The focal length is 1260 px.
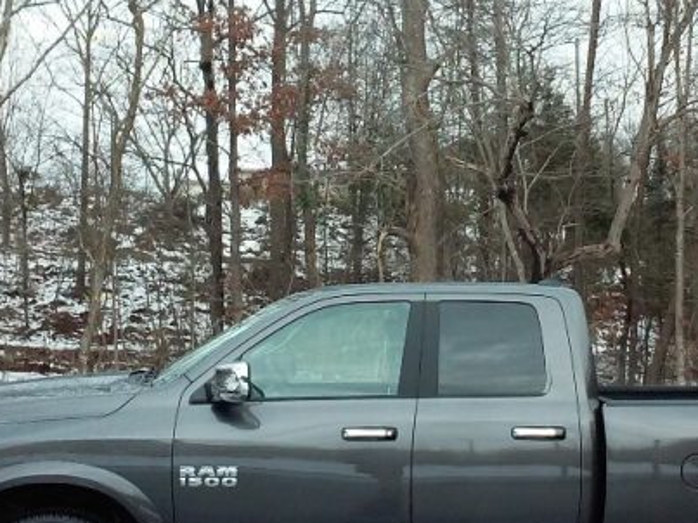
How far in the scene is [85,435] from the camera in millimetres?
5697

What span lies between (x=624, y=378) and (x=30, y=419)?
33.4 m

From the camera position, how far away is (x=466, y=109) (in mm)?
20519

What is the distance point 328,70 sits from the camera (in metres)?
29.0

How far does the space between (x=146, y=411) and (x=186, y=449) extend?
260 millimetres

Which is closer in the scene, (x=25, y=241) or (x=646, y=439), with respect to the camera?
(x=646, y=439)

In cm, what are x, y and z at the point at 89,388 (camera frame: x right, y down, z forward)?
(-125, 61, 619)

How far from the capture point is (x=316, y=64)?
3022 centimetres

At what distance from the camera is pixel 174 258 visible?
4372cm

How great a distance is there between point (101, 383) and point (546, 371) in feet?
7.21

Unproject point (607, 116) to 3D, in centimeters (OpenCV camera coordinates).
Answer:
(616, -345, 2960)

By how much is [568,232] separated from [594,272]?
5.71ft

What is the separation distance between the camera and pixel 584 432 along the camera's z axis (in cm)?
564

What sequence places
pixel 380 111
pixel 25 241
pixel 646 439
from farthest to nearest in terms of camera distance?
pixel 25 241, pixel 380 111, pixel 646 439

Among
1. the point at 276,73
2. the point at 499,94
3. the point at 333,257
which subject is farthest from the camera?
the point at 333,257

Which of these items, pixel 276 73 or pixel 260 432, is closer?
pixel 260 432

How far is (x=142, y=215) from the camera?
1568 inches

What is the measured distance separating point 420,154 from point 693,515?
16302 millimetres

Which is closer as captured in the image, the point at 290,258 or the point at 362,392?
the point at 362,392

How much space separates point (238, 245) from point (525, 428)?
25.9 m

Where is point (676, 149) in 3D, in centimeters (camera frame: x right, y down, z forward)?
(764, -260, 2889)

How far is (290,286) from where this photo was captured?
110ft

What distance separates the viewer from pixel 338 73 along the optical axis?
2918 cm
